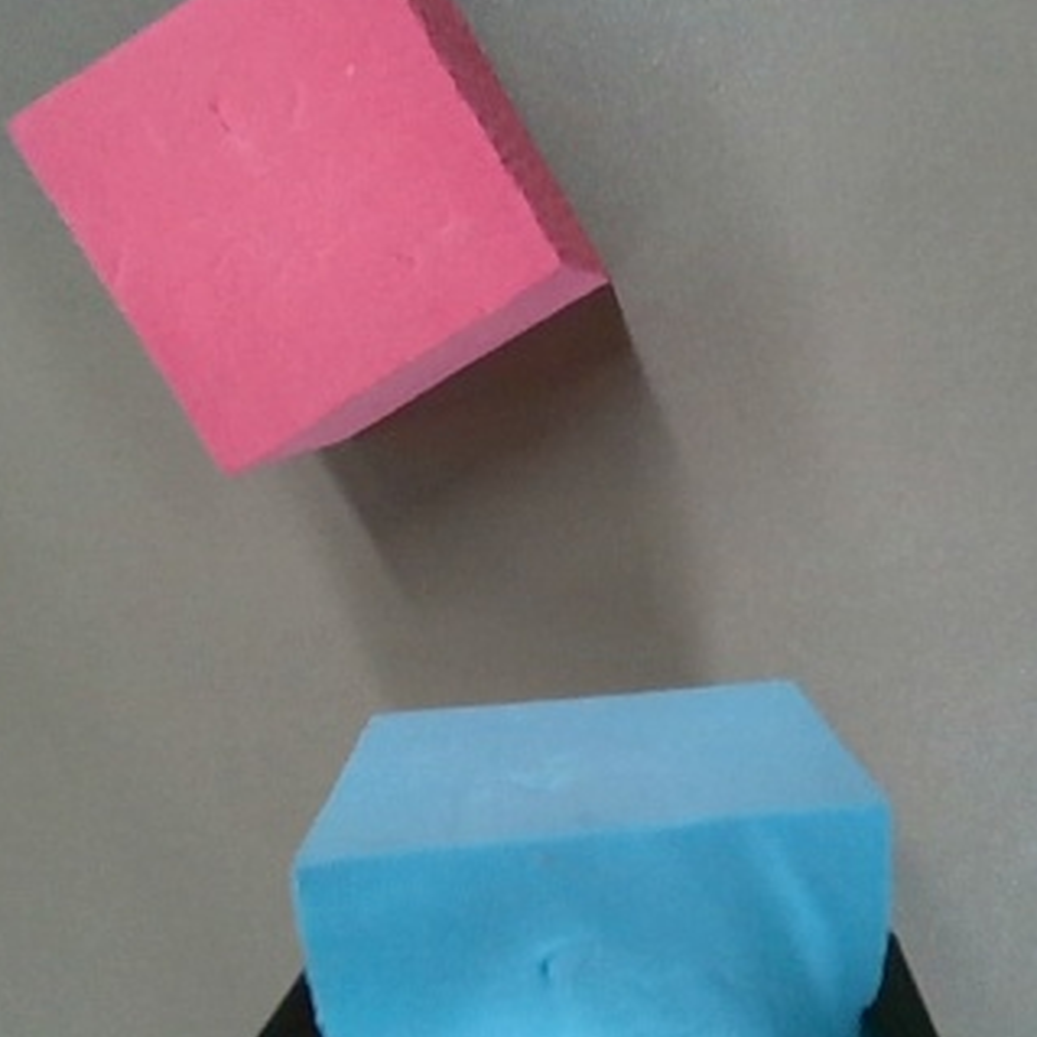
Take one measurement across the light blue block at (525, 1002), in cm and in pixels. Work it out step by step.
Real span: about 5.7 cm
Edges: (316, 1002), (866, 1002)
Span in pixels = 866 - 316 = 550 px
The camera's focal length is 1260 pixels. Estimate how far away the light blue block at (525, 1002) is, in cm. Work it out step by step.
Depth = focal length * real span / span in pixels = 1260 * 5.7 / 550 = 13.1 cm
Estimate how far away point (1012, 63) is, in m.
0.23
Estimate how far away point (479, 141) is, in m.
0.18
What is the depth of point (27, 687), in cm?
26.3
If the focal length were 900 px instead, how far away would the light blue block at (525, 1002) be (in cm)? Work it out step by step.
Depth = focal length * real span / span in pixels = 900 * 5.7 / 550 = 9.3 cm
